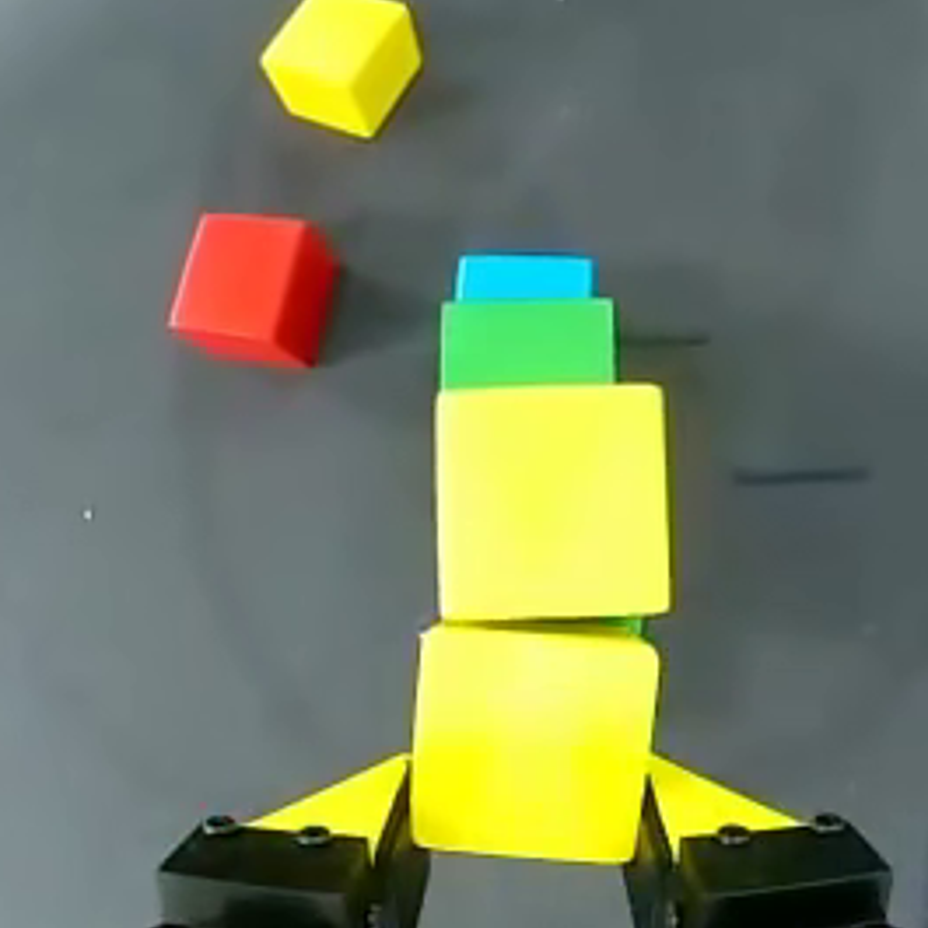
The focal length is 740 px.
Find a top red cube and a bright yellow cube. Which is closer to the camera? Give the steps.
Top red cube: pixel (253, 302), depth ≈ 15.7 cm
Bright yellow cube: pixel (548, 471), depth ≈ 9.5 cm
Depths: 9.5 < 15.7
Closer to the camera: bright yellow cube
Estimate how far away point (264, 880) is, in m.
0.061
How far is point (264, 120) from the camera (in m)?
0.190
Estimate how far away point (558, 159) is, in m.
0.188
